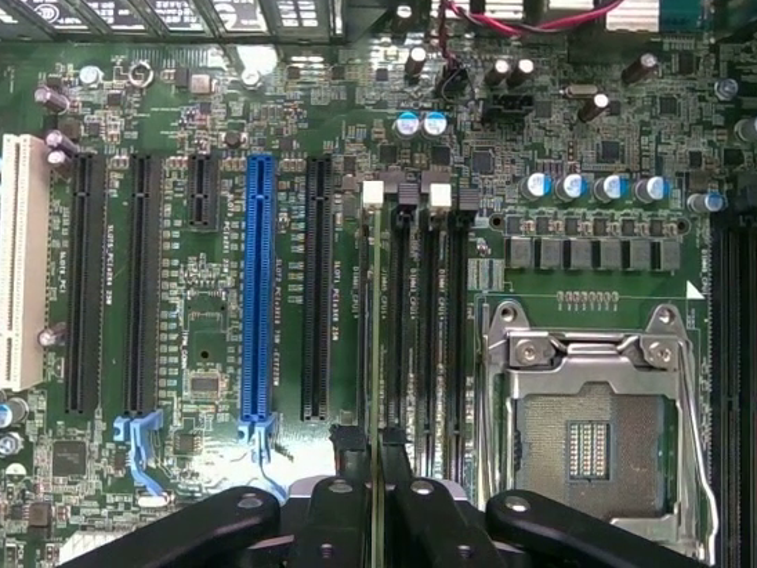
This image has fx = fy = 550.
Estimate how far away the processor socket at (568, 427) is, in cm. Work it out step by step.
Physical span: about 7.6 cm
Endpoints: (478, 425), (699, 430)
Span in the image = sqrt((699 - 478)^2 + (430 - 425)^2) = 221 px
Distance = focal length * physical span / span in the image = 550 * 7.6 / 221 = 18.9 cm
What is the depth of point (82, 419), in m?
0.192
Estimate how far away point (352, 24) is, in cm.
19.6
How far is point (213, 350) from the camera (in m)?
0.192
